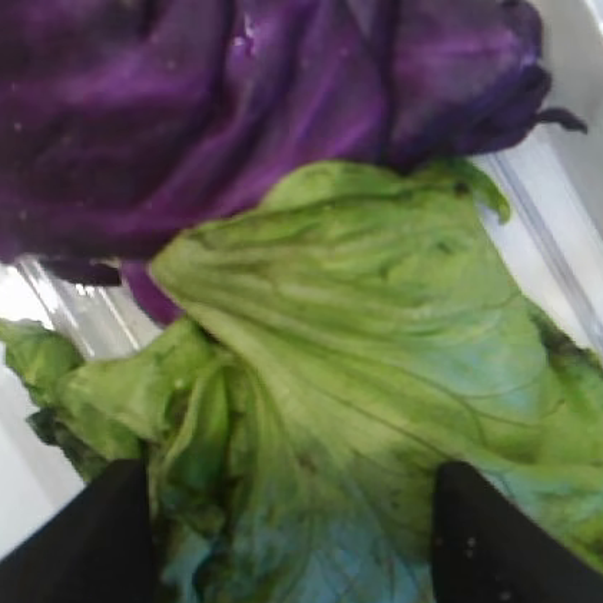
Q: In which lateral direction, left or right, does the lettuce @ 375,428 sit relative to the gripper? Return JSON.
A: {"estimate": "right"}
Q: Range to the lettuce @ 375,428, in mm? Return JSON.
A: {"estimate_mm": 115}
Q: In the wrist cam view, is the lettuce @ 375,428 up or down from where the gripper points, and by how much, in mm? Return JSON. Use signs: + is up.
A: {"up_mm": 16}
